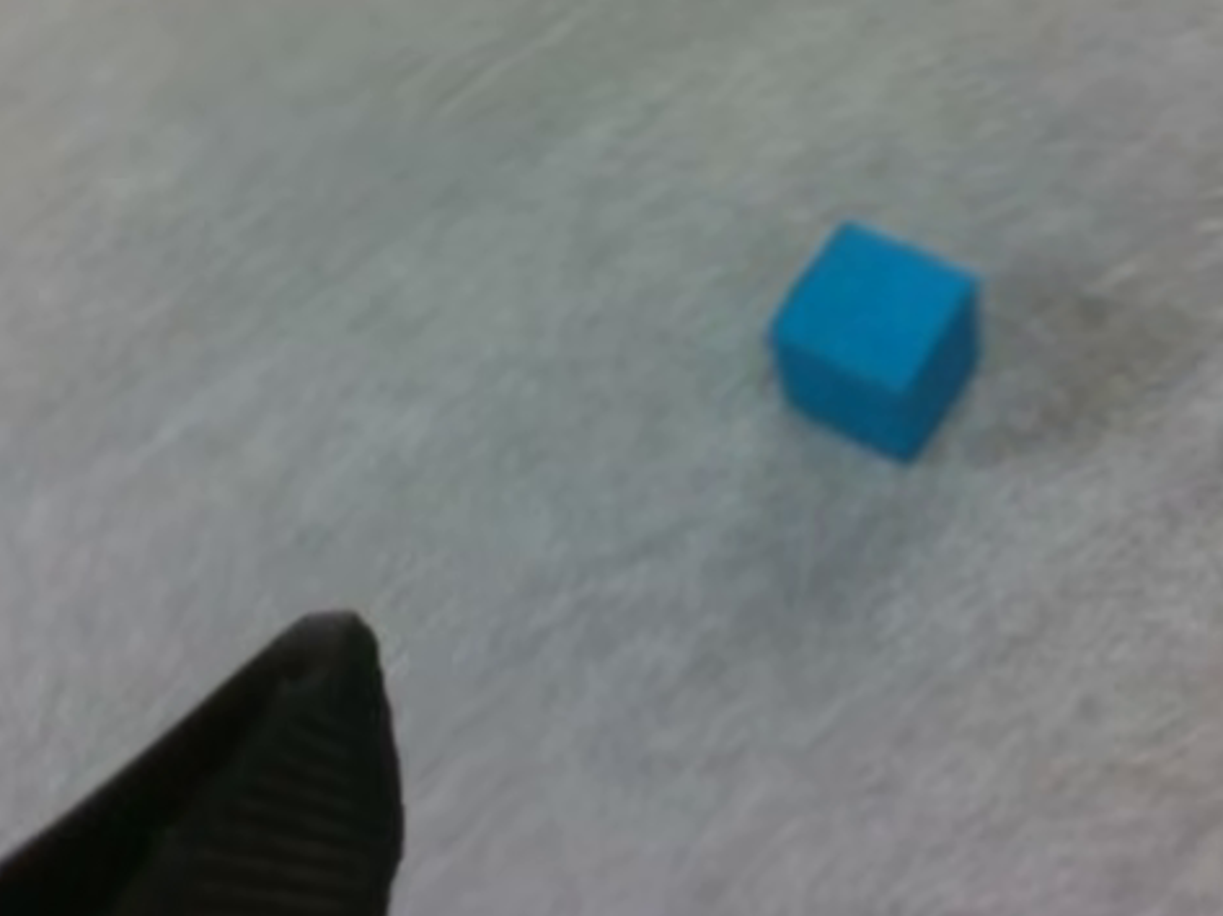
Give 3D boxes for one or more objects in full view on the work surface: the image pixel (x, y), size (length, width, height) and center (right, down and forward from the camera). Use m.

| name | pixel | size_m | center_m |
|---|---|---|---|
| blue cube | [877, 337] | [0.038, 0.038, 0.034] | [0.062, -0.024, 0.359] |

